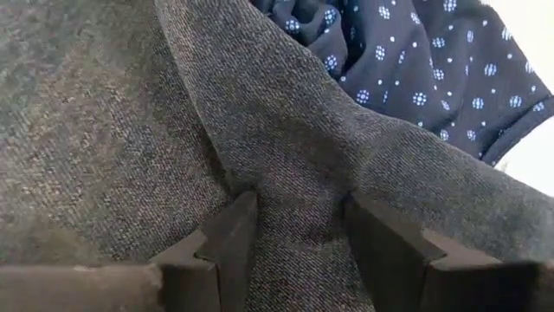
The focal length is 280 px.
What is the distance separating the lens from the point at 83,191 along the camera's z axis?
95 mm

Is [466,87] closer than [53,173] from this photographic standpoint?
No

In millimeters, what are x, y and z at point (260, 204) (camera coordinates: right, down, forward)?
(-7, 17, 102)

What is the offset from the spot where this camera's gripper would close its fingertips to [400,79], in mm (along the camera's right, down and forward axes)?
(40, -52, 6)

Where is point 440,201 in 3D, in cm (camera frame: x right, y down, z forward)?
(6.3, 1.7, 10.8)

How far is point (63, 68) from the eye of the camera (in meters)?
0.099

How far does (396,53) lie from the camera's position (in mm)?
113

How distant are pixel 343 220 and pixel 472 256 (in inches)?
1.93

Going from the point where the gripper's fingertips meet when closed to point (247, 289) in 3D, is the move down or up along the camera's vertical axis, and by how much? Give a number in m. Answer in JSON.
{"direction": "down", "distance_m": 0.023}

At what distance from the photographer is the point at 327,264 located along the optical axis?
9.9 cm

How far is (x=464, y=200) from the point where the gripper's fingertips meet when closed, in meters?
0.063

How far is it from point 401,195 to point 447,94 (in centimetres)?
5.4

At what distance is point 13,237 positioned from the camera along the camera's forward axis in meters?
0.091

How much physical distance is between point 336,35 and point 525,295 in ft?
0.317

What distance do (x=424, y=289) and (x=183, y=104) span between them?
0.095 meters

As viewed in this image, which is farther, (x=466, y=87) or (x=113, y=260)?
(x=466, y=87)

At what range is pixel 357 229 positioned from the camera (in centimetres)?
9.4

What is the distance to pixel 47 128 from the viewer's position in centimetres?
9.5

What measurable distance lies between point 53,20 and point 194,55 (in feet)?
0.175

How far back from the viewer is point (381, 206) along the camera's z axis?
0.090 meters

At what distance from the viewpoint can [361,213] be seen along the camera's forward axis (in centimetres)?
9.1

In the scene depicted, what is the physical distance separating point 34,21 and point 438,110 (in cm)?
15.9

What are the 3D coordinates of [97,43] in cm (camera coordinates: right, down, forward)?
(-6.7, -4.2, 10.2)

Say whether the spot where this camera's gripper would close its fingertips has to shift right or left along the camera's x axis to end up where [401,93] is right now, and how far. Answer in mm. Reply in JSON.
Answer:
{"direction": "right", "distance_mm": 41}
